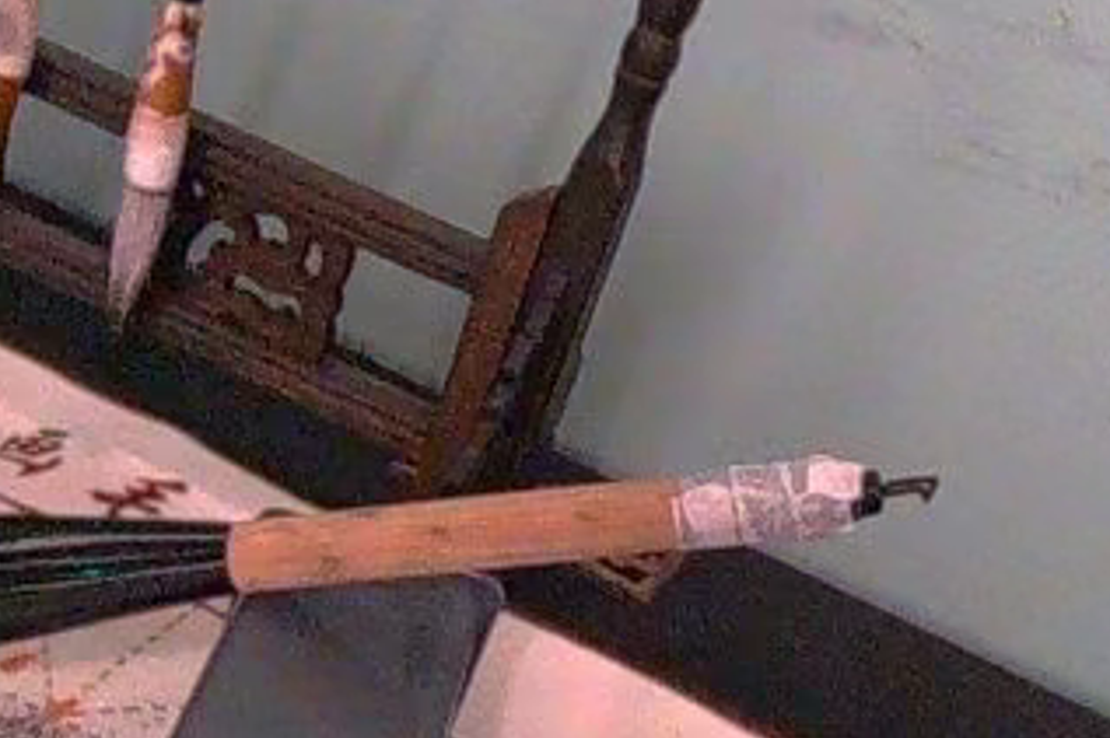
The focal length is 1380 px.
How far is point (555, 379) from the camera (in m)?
0.318
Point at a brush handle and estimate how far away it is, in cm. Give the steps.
Pixel: (817, 494)
Endpoints: (228, 563), (864, 493)
Apparent size = sqrt((864 - 228)**2 + (563 - 493)**2) = 640 px
Actual size ~ 11.4 cm
Distance from the camera = focal length * actual size / apparent size = 1380 * 11.4 / 640 = 24.6 cm
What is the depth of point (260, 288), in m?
0.335
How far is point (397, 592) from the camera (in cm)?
26.8
